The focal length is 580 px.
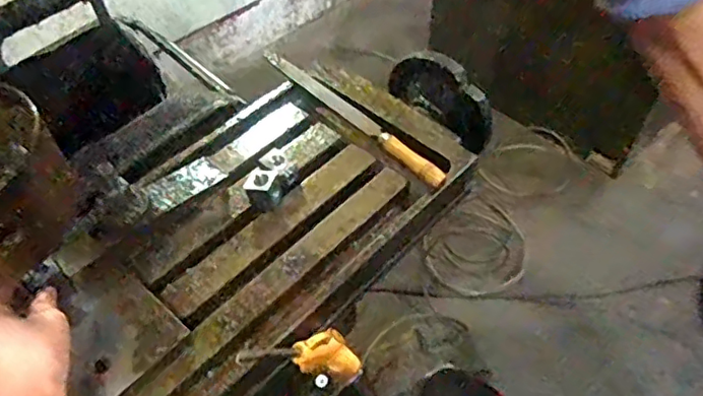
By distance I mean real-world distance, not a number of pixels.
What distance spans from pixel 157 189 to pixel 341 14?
1980 millimetres

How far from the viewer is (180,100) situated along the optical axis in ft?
2.09

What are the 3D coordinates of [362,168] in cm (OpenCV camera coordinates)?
(1.1, -3.1, 60.3)

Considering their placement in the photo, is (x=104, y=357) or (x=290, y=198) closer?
(x=104, y=357)

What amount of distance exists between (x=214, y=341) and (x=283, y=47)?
189.2 cm

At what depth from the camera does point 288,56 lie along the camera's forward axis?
227.0 centimetres

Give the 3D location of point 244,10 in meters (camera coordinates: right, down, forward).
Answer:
(-0.372, -0.650, 2.026)

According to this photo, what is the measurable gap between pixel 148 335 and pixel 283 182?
7.45 inches

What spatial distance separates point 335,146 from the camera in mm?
638

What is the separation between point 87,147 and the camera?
58.8 cm

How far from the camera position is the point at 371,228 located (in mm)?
569

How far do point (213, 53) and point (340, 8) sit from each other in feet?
1.96

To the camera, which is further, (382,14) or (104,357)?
(382,14)

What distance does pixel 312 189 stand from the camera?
59.1 centimetres

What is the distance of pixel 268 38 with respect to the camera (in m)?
2.14

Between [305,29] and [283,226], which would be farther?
[305,29]

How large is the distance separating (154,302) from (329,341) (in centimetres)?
15.2

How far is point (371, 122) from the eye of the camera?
63.6cm

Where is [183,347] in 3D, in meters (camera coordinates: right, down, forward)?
(-0.137, 0.122, 0.477)

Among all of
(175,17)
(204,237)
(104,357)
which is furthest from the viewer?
(175,17)

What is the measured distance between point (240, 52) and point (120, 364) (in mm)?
1764

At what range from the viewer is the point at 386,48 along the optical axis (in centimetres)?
251.1

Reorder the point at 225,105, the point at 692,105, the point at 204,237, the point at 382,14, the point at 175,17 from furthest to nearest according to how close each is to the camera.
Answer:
the point at 382,14, the point at 175,17, the point at 225,105, the point at 204,237, the point at 692,105
